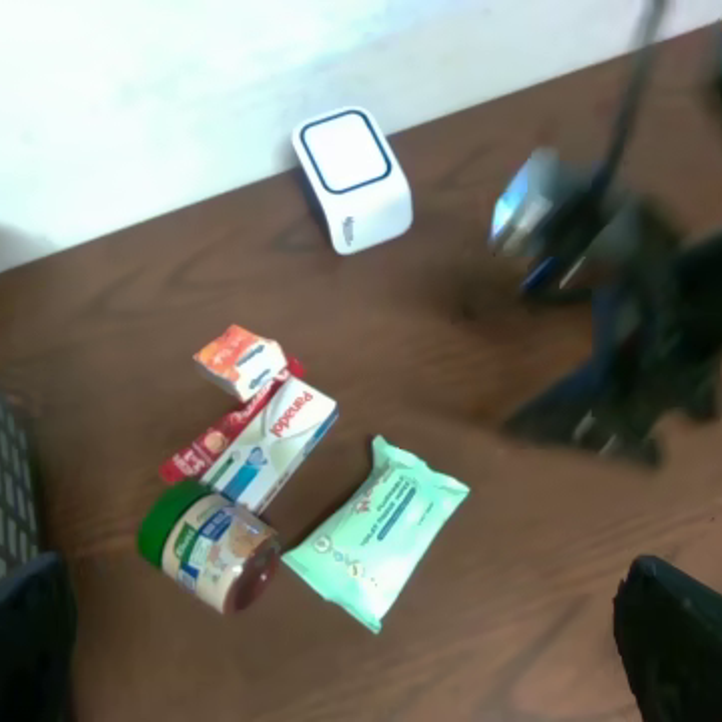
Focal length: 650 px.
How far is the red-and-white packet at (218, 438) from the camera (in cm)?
55.8
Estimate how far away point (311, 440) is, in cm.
54.3
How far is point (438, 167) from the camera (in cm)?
72.8
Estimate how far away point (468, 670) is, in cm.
45.1
